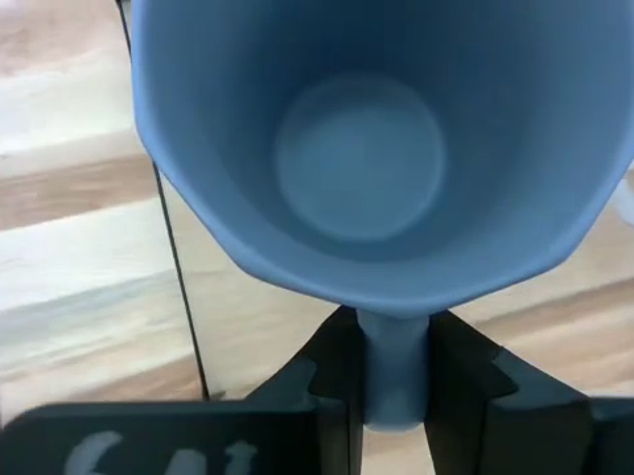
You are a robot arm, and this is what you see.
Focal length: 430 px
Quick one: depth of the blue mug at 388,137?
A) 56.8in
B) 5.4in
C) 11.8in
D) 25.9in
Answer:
B)
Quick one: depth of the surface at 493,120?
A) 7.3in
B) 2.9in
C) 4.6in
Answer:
C)
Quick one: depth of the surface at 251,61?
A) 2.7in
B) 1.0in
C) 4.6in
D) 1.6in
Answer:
C)
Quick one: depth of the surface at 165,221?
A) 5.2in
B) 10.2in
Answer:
B)
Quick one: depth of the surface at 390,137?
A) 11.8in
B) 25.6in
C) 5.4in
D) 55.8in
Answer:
C)
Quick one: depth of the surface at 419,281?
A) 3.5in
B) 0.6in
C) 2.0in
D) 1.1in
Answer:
A)
